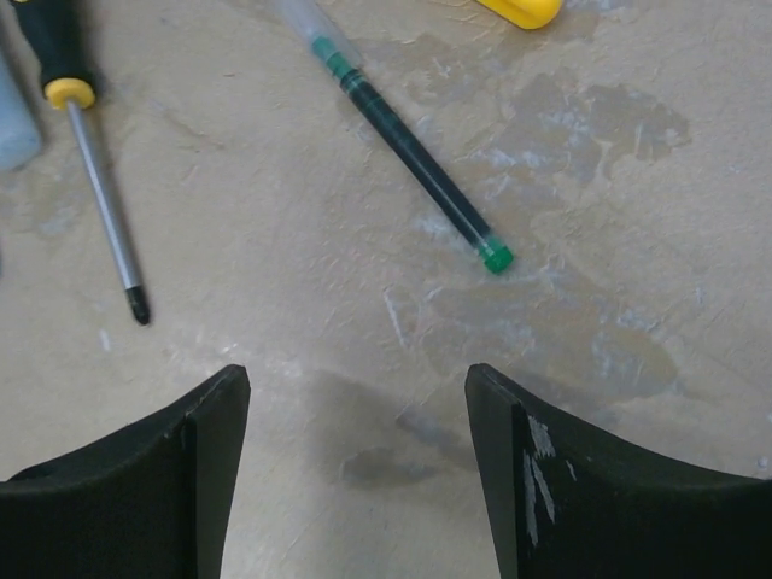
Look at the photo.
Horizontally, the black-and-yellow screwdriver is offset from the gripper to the left.
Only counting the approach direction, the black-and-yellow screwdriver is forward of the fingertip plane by 13.7 centimeters.
